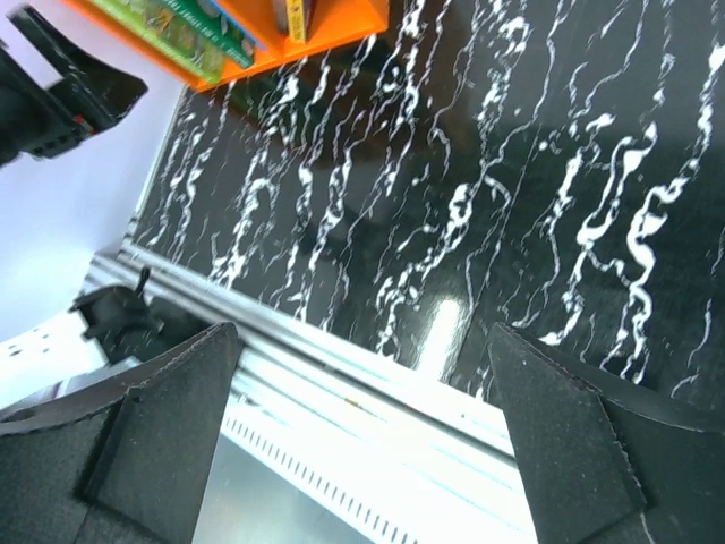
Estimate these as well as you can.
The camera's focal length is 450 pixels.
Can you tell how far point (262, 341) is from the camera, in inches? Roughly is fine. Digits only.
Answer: 22
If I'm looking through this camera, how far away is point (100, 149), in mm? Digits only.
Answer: 733
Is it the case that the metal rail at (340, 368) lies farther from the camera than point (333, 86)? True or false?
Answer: False
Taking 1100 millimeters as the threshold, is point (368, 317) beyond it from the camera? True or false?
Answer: False
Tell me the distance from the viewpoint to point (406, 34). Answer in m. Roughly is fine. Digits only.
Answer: 0.54
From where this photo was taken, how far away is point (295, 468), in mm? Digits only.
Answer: 505
